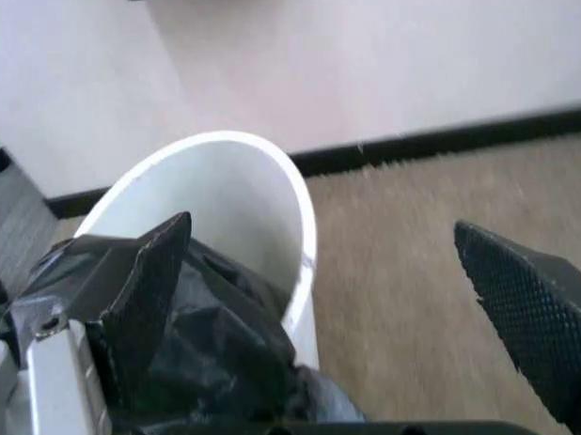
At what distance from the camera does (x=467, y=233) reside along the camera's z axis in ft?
0.36

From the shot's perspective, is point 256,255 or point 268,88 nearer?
point 256,255

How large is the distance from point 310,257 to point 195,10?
1.356 feet

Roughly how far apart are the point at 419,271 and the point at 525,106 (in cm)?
31.7

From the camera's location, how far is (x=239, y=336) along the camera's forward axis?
7.47 inches

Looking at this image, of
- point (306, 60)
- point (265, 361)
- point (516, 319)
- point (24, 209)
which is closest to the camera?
point (516, 319)

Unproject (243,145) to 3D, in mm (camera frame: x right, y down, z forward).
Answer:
(-53, -62, 348)

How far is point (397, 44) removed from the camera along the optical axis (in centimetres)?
51.8

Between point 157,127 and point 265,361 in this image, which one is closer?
point 265,361

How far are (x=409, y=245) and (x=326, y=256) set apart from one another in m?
0.15

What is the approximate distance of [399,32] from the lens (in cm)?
50.6

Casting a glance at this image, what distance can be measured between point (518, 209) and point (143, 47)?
0.69 meters

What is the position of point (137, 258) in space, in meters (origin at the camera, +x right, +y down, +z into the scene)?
(-0.043, 0.009, 0.086)

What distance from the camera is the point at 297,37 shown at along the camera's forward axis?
518 millimetres

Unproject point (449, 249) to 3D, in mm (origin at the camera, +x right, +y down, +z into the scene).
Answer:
(274, 41, 530)

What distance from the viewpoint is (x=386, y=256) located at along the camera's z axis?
0.55m

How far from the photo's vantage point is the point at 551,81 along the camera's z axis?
1.787 feet

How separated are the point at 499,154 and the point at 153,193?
0.63 metres

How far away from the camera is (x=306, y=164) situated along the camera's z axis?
0.66 m

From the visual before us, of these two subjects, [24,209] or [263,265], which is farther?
[24,209]

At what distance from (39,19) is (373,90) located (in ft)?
1.92

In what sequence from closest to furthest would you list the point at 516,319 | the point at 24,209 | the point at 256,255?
1. the point at 516,319
2. the point at 256,255
3. the point at 24,209

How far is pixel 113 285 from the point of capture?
3.07 inches
